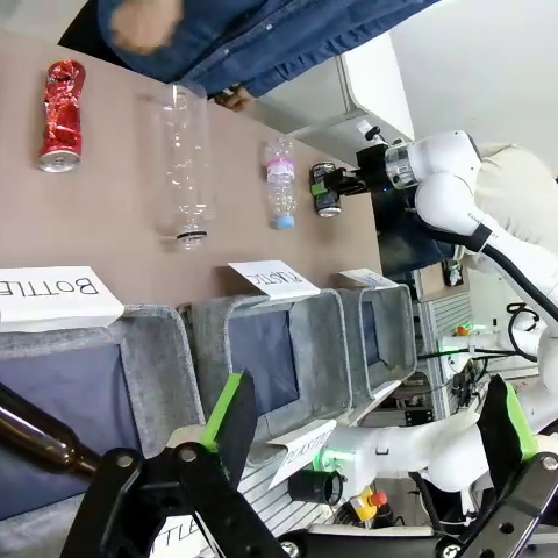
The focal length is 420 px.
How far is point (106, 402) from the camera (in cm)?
41.6
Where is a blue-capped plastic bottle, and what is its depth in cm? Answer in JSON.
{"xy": [278, 151], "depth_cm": 76.1}
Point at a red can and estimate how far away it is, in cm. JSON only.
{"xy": [66, 74], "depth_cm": 35.6}
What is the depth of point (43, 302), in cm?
31.1
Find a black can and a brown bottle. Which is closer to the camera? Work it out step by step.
Black can: pixel (328, 204), depth ≈ 86.6 cm
Brown bottle: pixel (2, 413), depth ≈ 28.2 cm
Comparison: 28.2 < 86.6
Closer to the camera: brown bottle
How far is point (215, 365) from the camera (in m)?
0.506
